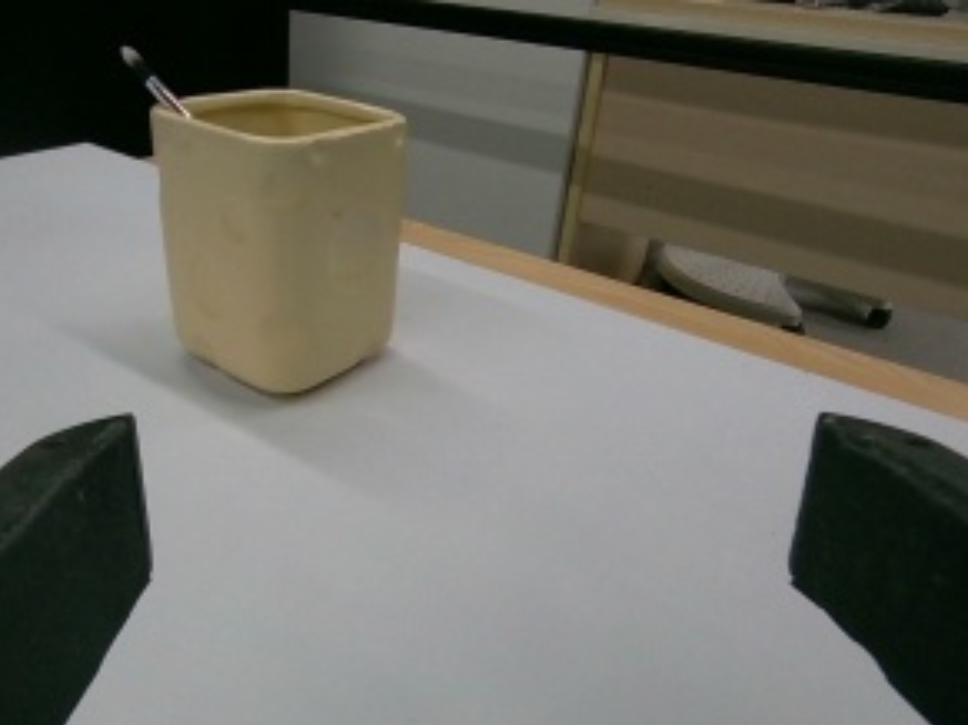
1. Quick one: is the cream square cup near (284, 157) under 6.2 cm wide?
No
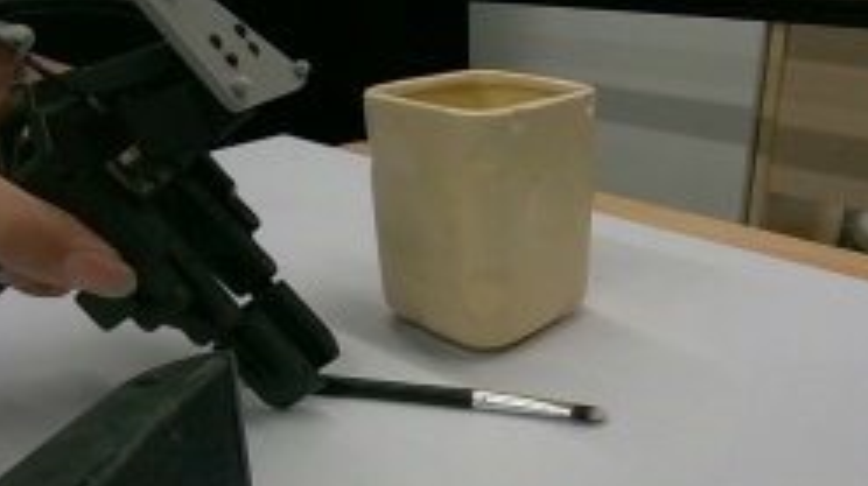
2. Quick one: is the cup near (484, 134) under 4 cm wide?
No
